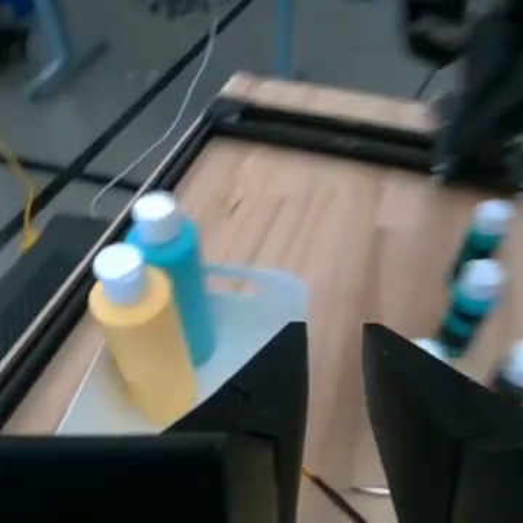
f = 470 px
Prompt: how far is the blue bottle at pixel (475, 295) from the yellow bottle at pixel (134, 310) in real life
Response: Roughly 25.6 cm

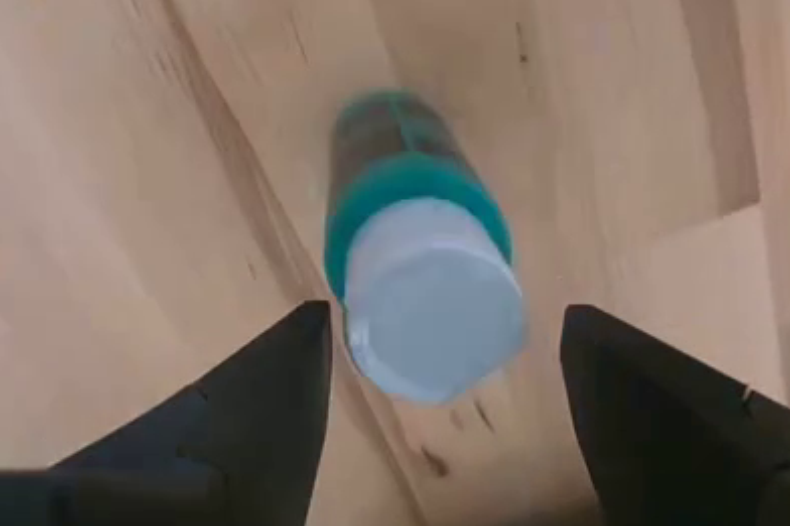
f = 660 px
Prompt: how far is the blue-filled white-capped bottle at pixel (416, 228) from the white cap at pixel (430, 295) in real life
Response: Roughly 1.1 cm

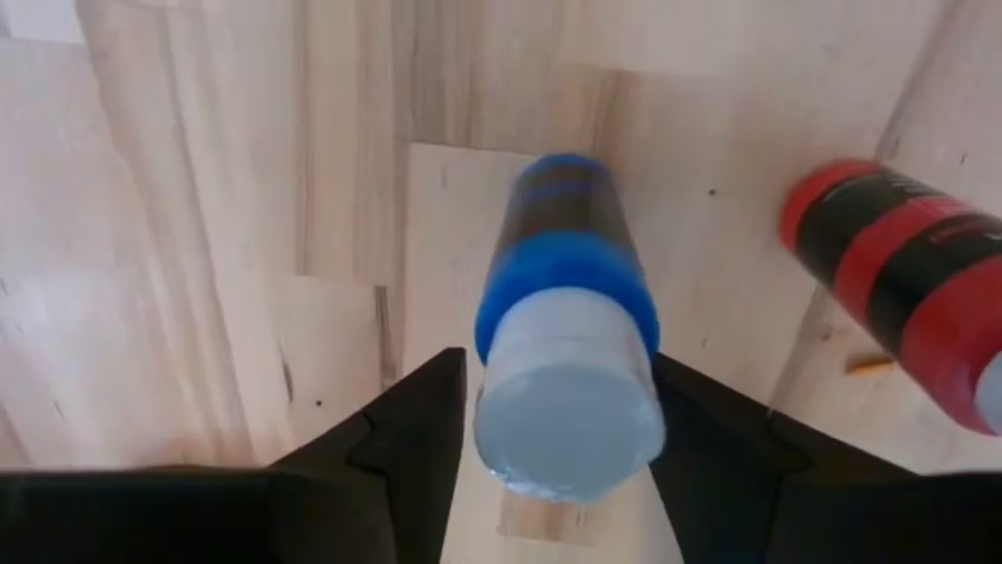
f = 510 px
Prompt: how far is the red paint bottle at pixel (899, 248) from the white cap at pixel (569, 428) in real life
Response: Roughly 8.8 cm

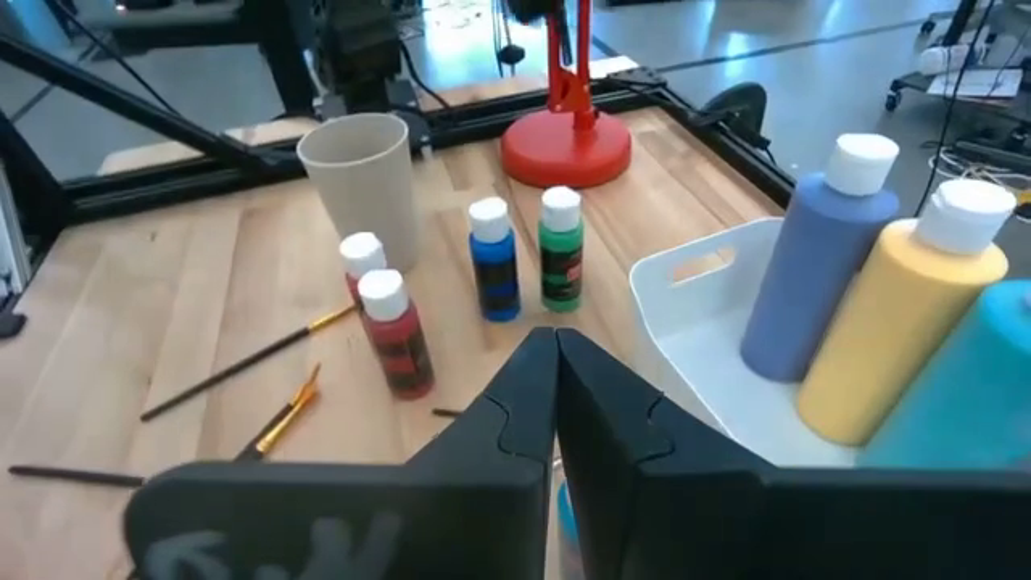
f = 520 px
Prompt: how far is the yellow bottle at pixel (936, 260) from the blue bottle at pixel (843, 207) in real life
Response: Roughly 4.9 cm

